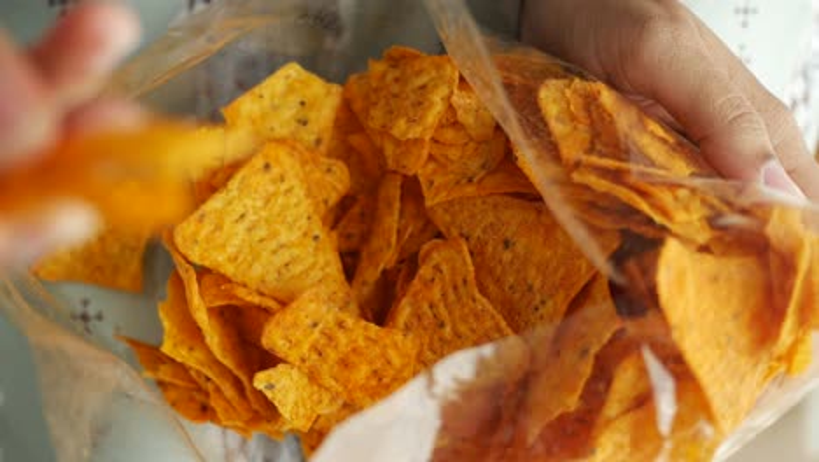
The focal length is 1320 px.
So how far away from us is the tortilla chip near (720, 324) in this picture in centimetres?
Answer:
35.3 cm
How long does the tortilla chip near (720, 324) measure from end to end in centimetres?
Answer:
5.0 cm
